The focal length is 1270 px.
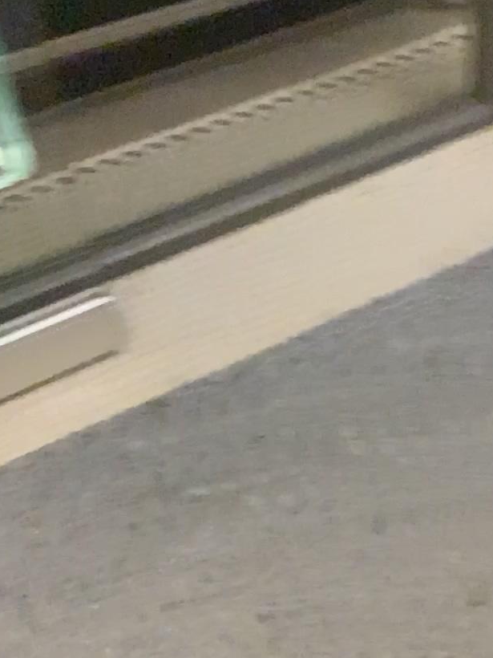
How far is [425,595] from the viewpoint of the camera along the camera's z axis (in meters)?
1.54

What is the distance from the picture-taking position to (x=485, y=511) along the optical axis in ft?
5.32

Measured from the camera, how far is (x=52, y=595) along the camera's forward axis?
1600 millimetres

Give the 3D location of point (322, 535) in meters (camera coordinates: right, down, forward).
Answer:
(0.10, 0.26, 1.62)

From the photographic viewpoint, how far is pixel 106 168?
2250 millimetres

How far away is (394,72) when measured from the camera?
2375mm

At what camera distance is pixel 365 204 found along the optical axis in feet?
6.85

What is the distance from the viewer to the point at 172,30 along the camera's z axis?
2.48 m

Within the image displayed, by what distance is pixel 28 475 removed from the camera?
1737mm

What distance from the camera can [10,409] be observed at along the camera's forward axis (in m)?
1.82
